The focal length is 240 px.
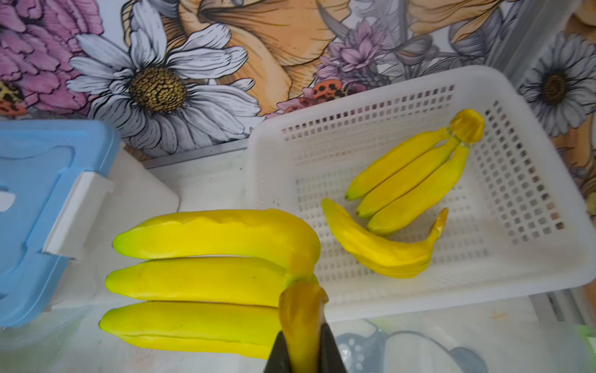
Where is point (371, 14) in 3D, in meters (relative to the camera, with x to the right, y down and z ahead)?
(0.102, -0.220, 0.347)

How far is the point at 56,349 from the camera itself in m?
0.428

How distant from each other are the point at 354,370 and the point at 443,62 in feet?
1.538

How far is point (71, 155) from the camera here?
0.339 metres

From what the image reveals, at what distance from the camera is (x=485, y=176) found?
0.335m

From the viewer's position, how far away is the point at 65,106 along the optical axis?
1.464ft

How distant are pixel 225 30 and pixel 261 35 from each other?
5.0cm

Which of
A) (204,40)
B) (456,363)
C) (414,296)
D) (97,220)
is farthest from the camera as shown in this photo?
(204,40)

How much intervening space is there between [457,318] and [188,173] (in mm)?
519

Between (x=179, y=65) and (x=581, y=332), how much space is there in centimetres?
63.6

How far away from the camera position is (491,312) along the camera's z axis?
11.71 inches

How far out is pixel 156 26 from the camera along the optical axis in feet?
1.145

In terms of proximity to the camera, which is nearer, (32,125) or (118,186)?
(118,186)

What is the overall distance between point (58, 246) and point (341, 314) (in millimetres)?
324

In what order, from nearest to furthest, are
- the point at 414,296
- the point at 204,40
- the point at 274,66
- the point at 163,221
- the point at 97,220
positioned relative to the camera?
the point at 163,221, the point at 414,296, the point at 97,220, the point at 204,40, the point at 274,66

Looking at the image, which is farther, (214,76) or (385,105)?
(214,76)

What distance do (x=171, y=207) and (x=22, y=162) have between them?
0.645ft

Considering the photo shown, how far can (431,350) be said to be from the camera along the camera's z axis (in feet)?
0.973

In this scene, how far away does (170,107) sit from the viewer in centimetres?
46.5

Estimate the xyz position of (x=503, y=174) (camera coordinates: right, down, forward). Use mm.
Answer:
(263, -13, 303)

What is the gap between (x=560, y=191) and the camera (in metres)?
0.243

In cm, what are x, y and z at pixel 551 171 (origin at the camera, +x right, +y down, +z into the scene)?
(27.2, -1.5, 25.2)
